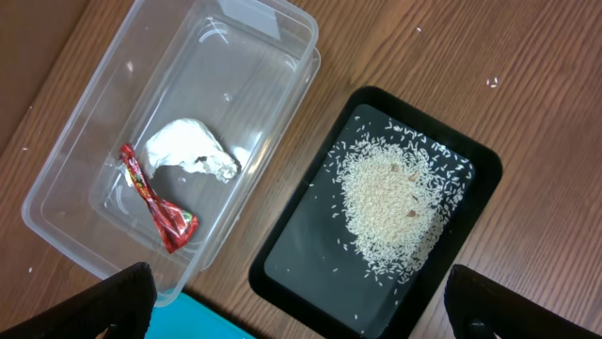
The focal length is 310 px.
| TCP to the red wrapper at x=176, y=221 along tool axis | 9.4in |
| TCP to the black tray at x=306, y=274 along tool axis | 8.6in |
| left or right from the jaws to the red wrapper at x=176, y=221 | left |
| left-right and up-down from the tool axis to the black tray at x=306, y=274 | right by 0.3in, down by 8.1in |
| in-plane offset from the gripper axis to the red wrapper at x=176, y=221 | left by 5.9in, down by 5.6in |
